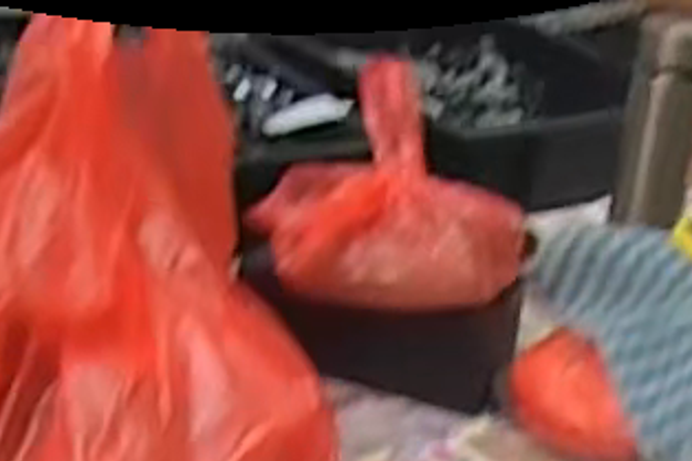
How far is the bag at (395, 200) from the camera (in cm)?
86.5
